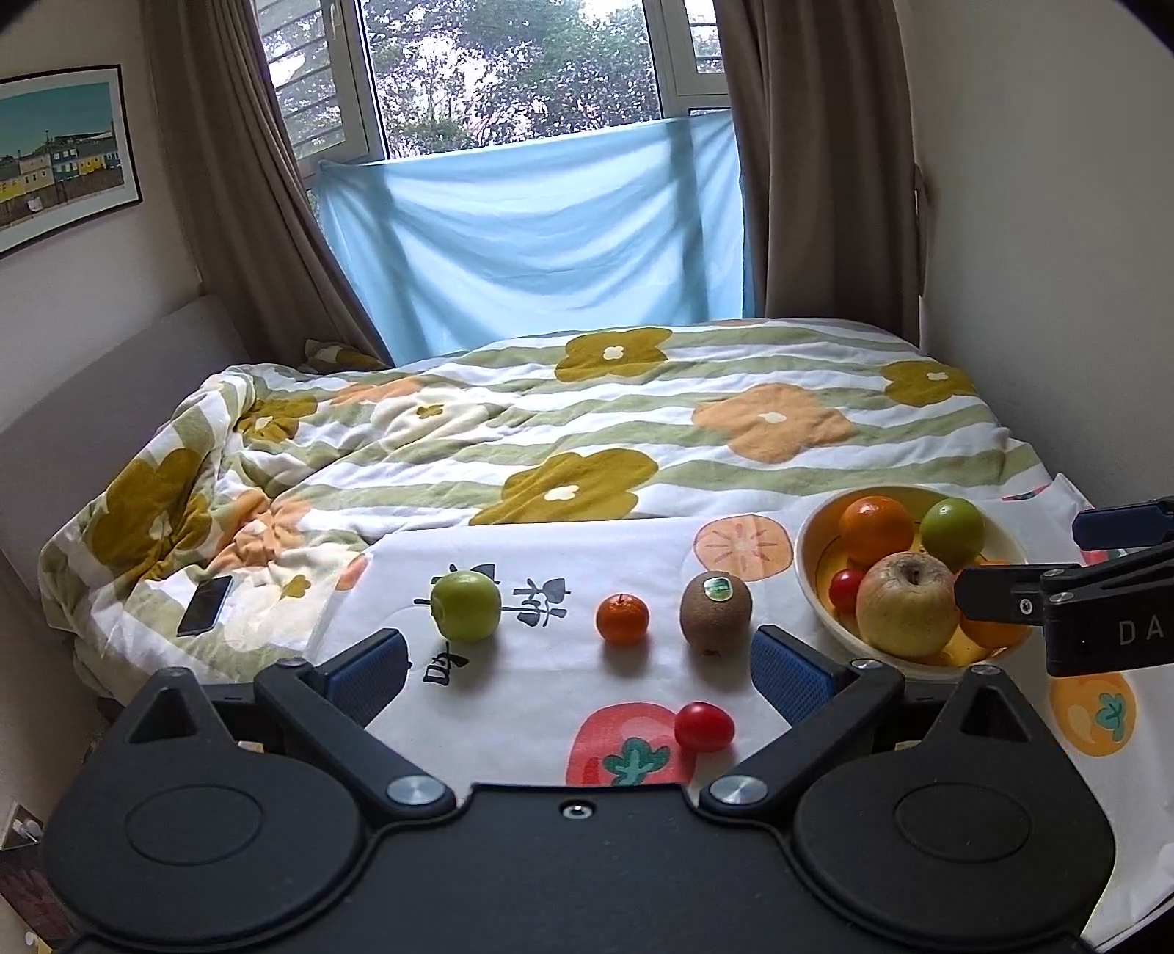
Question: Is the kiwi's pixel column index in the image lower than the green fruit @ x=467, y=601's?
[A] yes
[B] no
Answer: B

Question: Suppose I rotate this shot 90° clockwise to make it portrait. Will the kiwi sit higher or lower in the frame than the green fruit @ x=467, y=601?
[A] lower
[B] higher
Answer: A

